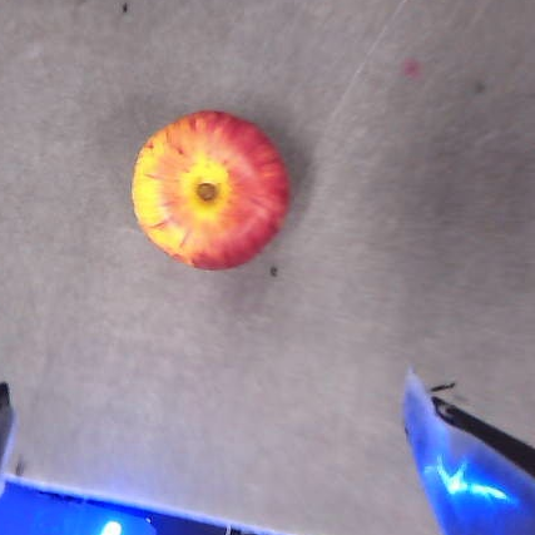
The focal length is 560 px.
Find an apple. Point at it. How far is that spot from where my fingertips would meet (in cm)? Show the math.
Where the fingertips would meet: at (213, 400), depth ≈ 13.4 cm
Apple: at (211, 177), depth ≈ 24.2 cm
Forward = object depth - fingertip depth = 24.2 - 13.4 = 10.8 cm
Right of the fingertips ≈ -0.1 cm
Down from the fingertips ≈ -7.5 cm
Straight-line distance = sqrt(forward^2 + right^2 + down^2) = sqrt(10.8^2 + (-0.1)^2 + (-7.5)^2) = 13.1 cm
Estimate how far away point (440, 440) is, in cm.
11.3
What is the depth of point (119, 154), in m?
0.305
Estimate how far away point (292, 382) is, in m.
0.293
